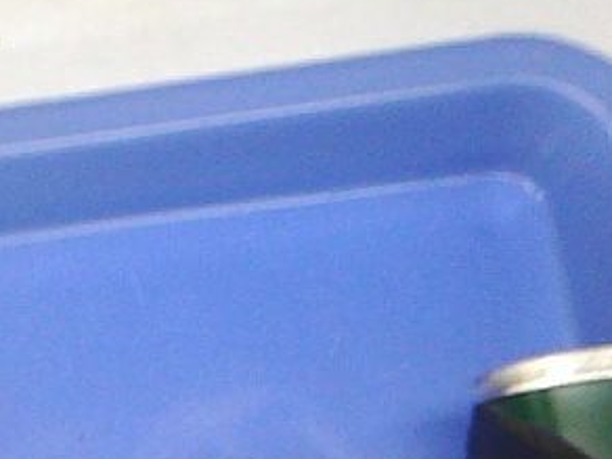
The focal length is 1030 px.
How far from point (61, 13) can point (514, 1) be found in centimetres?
12.8

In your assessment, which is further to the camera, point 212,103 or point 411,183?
point 411,183

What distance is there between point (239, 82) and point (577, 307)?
0.10m

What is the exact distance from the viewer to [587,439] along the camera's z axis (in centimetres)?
19.4

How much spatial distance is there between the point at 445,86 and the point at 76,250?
10.5 cm

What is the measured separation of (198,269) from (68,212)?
1.50 inches

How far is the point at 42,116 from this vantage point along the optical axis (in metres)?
0.26

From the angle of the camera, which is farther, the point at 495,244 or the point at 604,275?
the point at 495,244

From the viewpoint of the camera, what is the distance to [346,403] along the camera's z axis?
0.26m

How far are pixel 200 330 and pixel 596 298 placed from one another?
0.319 feet

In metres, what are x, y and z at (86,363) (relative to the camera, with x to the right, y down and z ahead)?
(-0.058, 0.036, 0.267)

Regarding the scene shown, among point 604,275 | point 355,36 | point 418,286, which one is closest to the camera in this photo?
point 604,275

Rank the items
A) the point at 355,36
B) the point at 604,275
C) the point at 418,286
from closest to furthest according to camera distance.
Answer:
the point at 604,275 → the point at 418,286 → the point at 355,36

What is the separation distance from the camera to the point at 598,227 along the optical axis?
254 mm

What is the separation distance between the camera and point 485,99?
258mm

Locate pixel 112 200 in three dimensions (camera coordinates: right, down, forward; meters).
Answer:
(-0.051, -0.008, 0.267)

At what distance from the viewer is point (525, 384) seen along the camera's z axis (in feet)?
0.65

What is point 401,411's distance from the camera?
0.859ft

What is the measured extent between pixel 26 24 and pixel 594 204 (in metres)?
0.16

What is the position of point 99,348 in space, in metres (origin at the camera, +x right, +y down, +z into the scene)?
(-0.055, 0.032, 0.268)

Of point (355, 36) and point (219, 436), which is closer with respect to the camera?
point (219, 436)

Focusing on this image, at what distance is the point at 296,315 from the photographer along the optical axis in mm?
271

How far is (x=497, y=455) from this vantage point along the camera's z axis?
0.11 meters
